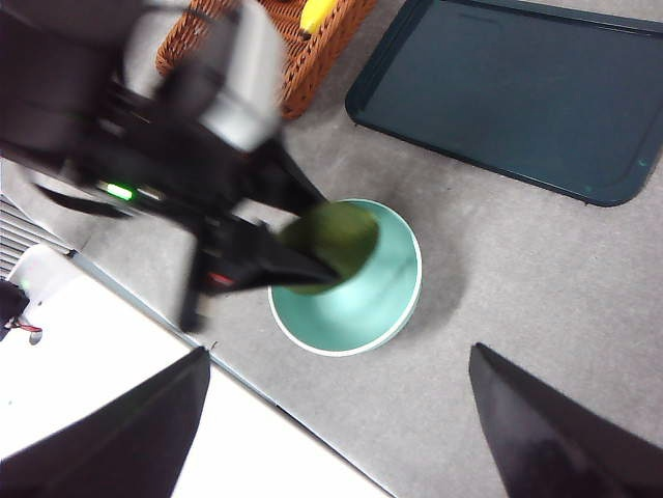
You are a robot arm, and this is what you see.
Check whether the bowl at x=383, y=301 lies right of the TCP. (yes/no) yes
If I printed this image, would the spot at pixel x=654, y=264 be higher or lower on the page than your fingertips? The spot at pixel x=654, y=264 is higher in the image.
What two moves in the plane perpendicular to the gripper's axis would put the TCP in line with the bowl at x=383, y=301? The alignment correction needed for the bowl at x=383, y=301 in gripper coordinates is 3.6 cm to the right and 10.6 cm down.
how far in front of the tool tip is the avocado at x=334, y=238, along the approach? About 16.4 cm, forward only.
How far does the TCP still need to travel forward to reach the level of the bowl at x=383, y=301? I'd say 23.4 cm.
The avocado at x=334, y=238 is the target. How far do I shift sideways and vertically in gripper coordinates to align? Move 0.4 cm to the left and 2.6 cm down.
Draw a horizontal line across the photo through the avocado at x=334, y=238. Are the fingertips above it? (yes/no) No.
